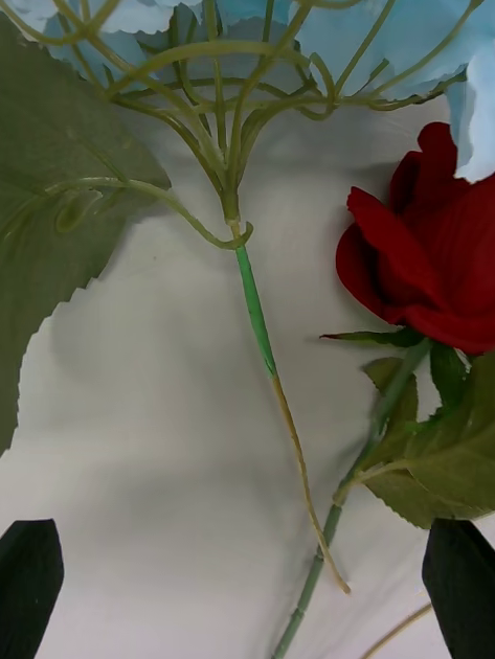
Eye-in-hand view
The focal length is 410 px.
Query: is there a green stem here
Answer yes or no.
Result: yes
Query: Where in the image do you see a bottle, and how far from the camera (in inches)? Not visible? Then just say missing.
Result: missing
